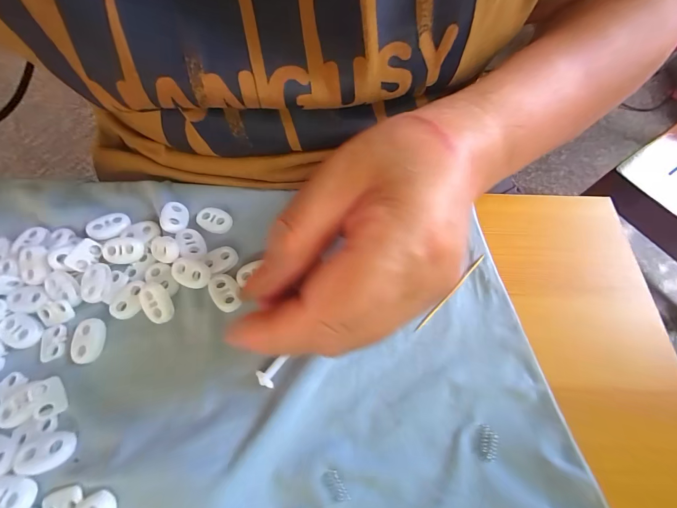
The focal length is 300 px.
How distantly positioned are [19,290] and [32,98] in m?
1.27

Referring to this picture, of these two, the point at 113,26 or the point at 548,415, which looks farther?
the point at 548,415

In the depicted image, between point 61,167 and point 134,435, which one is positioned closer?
point 134,435

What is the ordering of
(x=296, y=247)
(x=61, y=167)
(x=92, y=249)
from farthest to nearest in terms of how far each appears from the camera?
(x=61, y=167) → (x=92, y=249) → (x=296, y=247)

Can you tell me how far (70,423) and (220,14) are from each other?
199 mm

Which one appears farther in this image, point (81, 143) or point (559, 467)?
point (81, 143)

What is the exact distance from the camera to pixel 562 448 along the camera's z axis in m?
0.14

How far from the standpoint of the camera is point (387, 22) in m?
0.13

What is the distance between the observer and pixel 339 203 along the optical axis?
0.10 meters

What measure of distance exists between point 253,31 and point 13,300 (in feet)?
0.62

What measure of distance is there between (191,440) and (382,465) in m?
0.09

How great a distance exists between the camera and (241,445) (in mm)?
134

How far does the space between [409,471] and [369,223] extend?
0.12m

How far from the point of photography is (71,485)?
130mm

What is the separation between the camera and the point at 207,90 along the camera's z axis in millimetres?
137

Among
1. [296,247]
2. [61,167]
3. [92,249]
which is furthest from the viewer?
[61,167]

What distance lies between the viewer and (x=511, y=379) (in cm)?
15.1

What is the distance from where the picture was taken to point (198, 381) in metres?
0.15

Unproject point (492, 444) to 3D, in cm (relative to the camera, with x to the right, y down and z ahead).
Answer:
(7.1, 8.7, 13.8)

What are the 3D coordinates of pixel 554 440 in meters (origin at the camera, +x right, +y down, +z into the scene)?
(0.100, 0.086, 0.139)

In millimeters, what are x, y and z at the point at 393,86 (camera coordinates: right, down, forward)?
(28, -87, 156)

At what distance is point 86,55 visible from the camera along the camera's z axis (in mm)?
127

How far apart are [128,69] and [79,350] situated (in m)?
0.14
